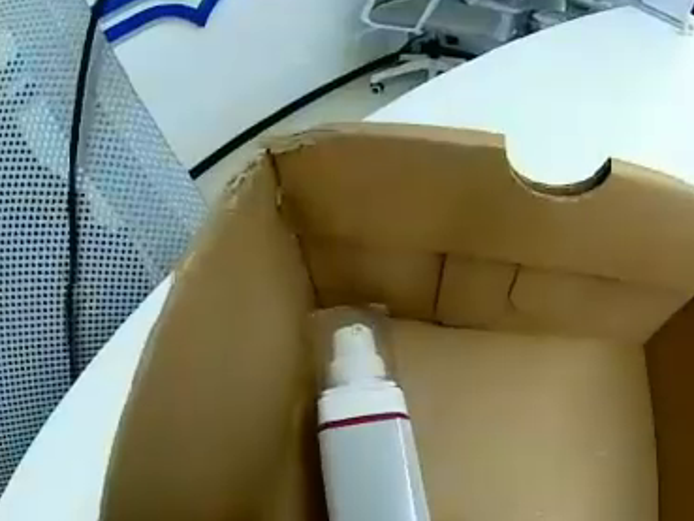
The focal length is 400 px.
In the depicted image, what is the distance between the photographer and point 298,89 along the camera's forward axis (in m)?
1.679

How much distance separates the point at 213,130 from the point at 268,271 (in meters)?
1.550

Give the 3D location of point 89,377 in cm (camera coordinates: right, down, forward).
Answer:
(-12.8, 4.8, 15.9)

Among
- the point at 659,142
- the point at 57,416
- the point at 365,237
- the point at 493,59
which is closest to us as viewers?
the point at 365,237

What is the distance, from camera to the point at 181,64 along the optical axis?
3.958 feet

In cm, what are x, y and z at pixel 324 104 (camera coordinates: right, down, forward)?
(-11.9, -74.6, 178.4)

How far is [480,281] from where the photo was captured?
0.129 meters

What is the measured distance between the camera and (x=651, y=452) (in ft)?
0.353

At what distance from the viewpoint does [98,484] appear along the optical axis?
0.409ft

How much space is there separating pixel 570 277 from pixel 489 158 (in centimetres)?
5.4

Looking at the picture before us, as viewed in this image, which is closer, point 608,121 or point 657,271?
point 657,271

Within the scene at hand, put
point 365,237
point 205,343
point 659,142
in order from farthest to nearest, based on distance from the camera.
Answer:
point 659,142, point 365,237, point 205,343

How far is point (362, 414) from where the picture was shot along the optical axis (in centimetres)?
10.4

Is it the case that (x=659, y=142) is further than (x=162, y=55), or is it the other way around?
(x=162, y=55)

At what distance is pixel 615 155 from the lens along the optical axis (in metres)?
0.231

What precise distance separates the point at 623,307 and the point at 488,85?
0.783 feet

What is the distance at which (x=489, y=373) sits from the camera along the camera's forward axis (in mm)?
138

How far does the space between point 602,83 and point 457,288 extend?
13.63 inches

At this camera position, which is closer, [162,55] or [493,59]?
[493,59]

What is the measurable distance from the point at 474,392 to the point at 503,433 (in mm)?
19

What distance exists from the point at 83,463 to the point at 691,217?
0.243 meters

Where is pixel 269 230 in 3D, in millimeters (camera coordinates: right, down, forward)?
(-21, -9, 109)

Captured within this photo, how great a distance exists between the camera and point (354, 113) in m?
1.721
